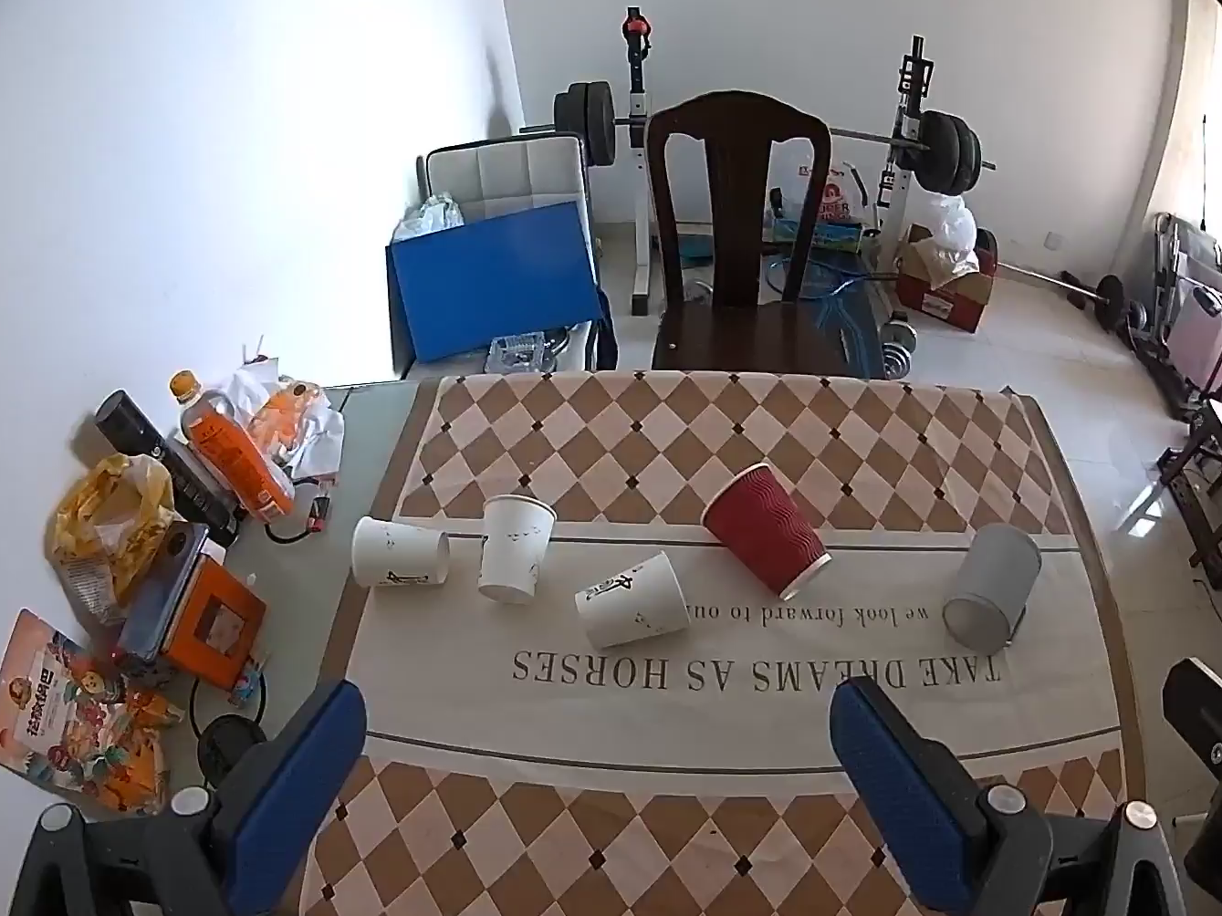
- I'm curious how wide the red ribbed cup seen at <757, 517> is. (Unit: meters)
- 0.073 m, roughly.
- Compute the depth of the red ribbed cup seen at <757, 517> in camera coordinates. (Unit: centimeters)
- Maybe 49.7 cm.
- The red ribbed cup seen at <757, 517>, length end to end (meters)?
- I'd guess 0.113 m.
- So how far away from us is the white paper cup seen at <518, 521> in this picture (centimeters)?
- 53.2 cm.
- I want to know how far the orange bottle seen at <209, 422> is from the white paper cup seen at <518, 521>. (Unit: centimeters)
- I'd say 36.4 cm.
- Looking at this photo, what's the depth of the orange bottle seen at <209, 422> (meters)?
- Somewhere near 0.498 m.
